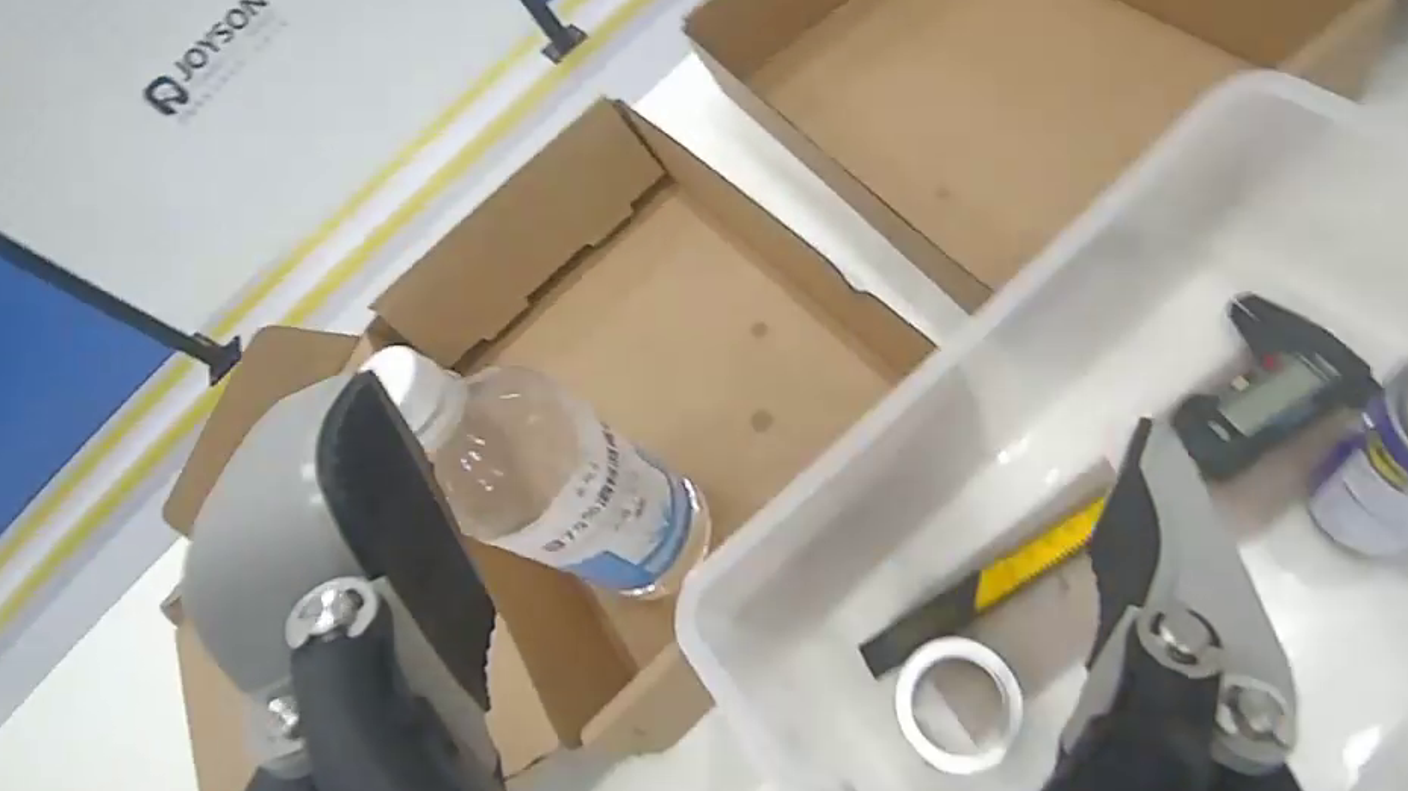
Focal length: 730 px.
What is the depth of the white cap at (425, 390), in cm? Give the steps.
Real size ≈ 3.4 cm
Endpoints: (393, 347), (456, 431)
Size in pixels = √((456 - 393)² + (431 - 347)²) = 105 px
Distance from the camera = focal length × real size / size in pixels = 730 × 3.4 / 105 = 23.6 cm
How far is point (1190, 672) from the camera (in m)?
0.079
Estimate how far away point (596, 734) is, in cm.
27.8
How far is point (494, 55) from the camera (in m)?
2.248
